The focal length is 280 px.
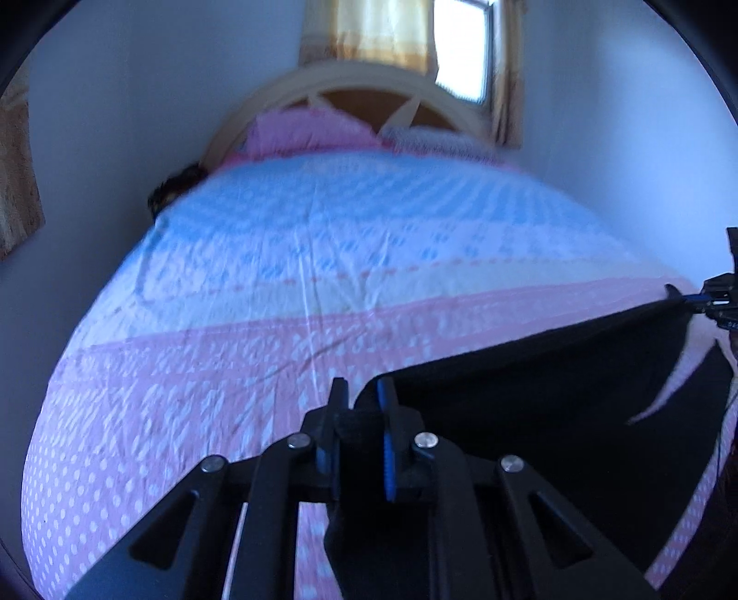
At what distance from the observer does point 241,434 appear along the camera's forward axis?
0.18 m

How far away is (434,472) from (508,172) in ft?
5.53

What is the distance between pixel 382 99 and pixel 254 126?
0.86 m

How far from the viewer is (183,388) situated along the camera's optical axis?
19.7 cm

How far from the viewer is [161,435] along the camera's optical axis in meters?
0.16

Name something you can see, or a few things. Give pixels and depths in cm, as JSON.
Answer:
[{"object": "arched wooden headboard", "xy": [364, 88], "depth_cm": 133.5}]

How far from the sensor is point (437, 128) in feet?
5.25

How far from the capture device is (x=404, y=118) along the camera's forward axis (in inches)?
59.71

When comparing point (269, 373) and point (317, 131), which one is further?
point (317, 131)

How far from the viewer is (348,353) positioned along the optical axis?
0.25 m

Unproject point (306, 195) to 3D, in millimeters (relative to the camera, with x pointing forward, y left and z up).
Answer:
(596, 131, 280)

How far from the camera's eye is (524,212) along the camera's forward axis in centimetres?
65.8

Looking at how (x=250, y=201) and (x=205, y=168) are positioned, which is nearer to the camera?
(x=250, y=201)

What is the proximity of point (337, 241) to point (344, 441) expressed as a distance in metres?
0.36

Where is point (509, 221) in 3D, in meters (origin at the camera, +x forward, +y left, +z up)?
(0.565, -0.336, 0.224)

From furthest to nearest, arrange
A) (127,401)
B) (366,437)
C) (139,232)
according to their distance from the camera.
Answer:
1. (139,232)
2. (127,401)
3. (366,437)

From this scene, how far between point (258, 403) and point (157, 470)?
99mm

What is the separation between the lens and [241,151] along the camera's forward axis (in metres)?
1.17
